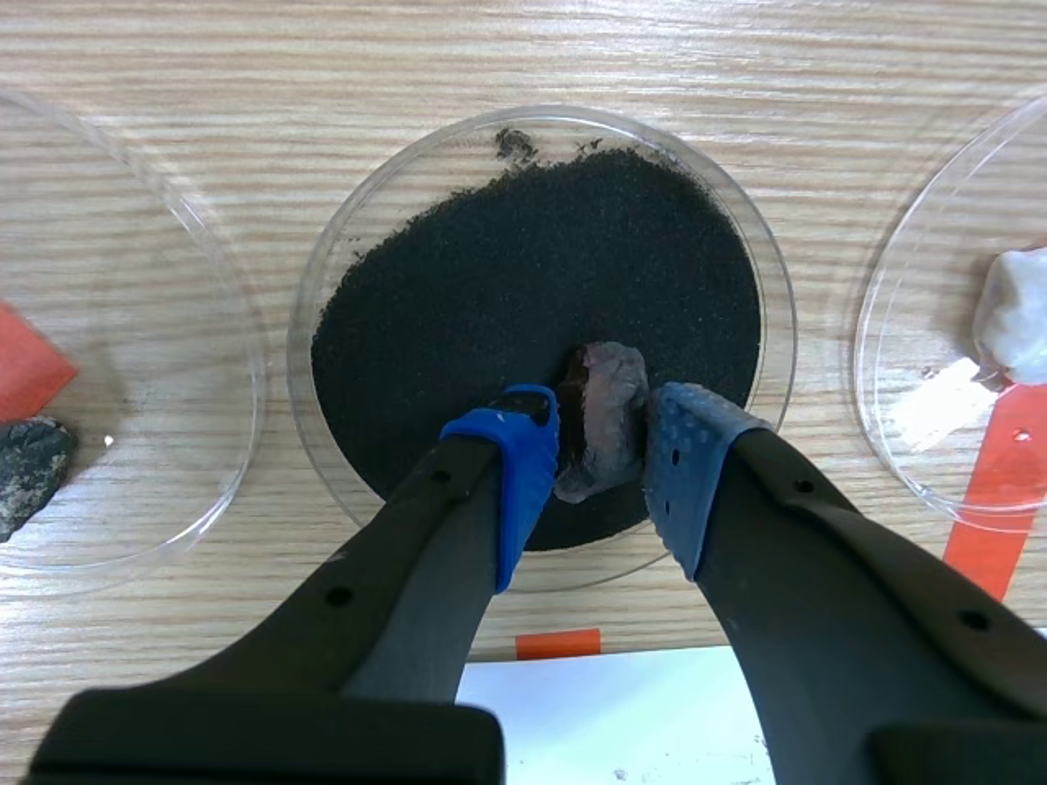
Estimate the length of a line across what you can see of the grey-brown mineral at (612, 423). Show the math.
True size ≈ 1.9 cm
Edges: (562, 422), (645, 425)
Apparent size = √((645 - 562)² + (425 - 422)²) = 83 px
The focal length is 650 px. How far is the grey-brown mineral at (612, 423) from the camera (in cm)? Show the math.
Depth = focal length × true size / apparent size = 650 × 1.9 / 83 = 14.9 cm
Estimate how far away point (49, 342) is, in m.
0.114
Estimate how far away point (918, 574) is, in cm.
8.2
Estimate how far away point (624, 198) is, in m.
0.112
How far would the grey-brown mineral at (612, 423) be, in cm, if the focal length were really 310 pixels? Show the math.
Depth = focal length × true size / apparent size = 310 × 1.9 / 83 = 7.1 cm
